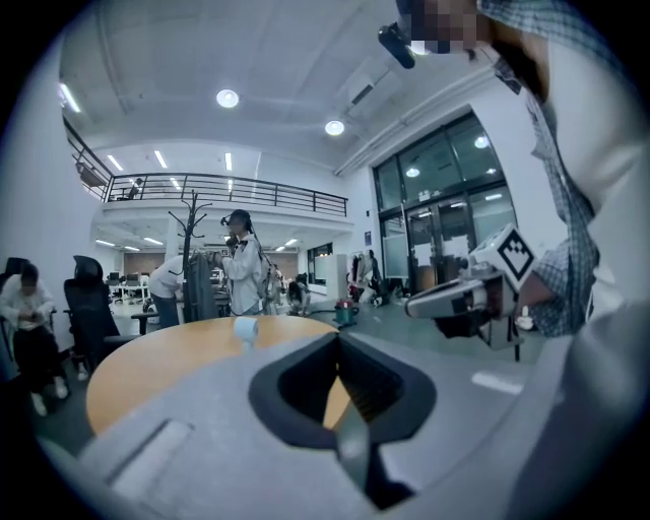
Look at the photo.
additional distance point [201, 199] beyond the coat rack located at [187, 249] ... 1.92 m.
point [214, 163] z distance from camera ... 4.11 m.
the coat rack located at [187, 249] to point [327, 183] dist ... 4.79 m.
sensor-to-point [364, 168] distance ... 4.46 m.
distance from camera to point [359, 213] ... 4.74 m.
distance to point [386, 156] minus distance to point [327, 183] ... -1.04 m.
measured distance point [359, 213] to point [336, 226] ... 0.86 m.
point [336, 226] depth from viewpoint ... 4.66 m.
